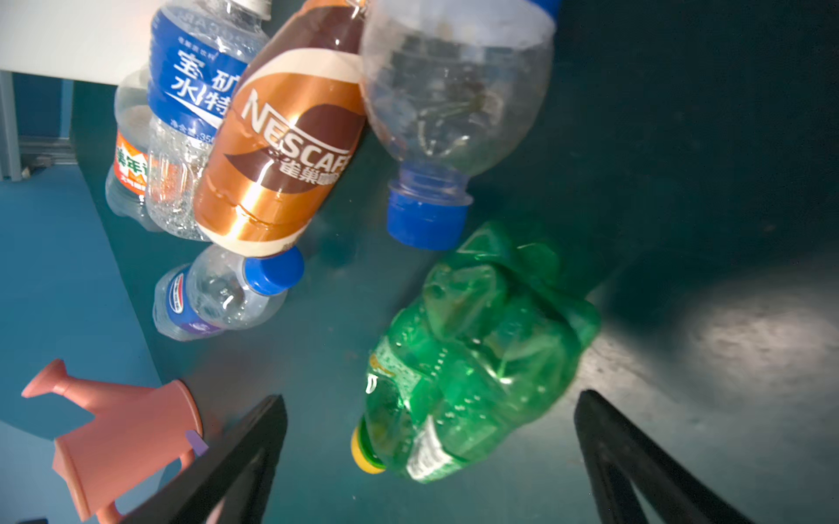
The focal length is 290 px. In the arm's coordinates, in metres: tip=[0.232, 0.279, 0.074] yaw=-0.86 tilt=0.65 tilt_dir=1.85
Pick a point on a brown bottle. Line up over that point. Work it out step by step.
Brown bottle: at (286, 139)
Going straight down, the gripper lands at: (449, 375)
Error right in the picture ≈ -0.071 m
Error up in the picture ≈ 0.083 m
Picture right, in the arm's axes = (cos(yaw), sin(yaw)) = (cos(-0.86), sin(-0.86)) = (0.652, -0.758)
Picture up, in the arm's axes = (-sin(yaw), cos(yaw)) = (0.758, 0.652)
Move = error right * picture right + error up * picture up = -0.071 * (0.652, -0.758) + 0.083 * (0.758, 0.652) = (0.017, 0.108) m
New position = tip + move = (0.232, 0.279) + (0.017, 0.108) = (0.249, 0.387) m
Length of the move = sqrt(0.017^2 + 0.108^2) = 0.109 m
Lined up before moving (within 0.02 m)? 0.109 >= 0.02, so no
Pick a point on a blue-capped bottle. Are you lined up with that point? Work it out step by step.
Blue-capped bottle: at (455, 60)
Going straight down, the gripper lands at: (449, 375)
Error right in the picture ≈ 0.005 m
Error up in the picture ≈ 0.098 m
Picture right, in the arm's axes = (cos(yaw), sin(yaw)) = (cos(-0.86), sin(-0.86)) = (0.652, -0.758)
Picture up, in the arm's axes = (-sin(yaw), cos(yaw)) = (0.758, 0.652)
Move = error right * picture right + error up * picture up = 0.005 * (0.652, -0.758) + 0.098 * (0.758, 0.652) = (0.078, 0.060) m
New position = tip + move = (0.232, 0.279) + (0.078, 0.060) = (0.310, 0.339) m
Length of the move = sqrt(0.078^2 + 0.060^2) = 0.098 m
Lined up (within 0.02 m)? 0.098 >= 0.02, so no
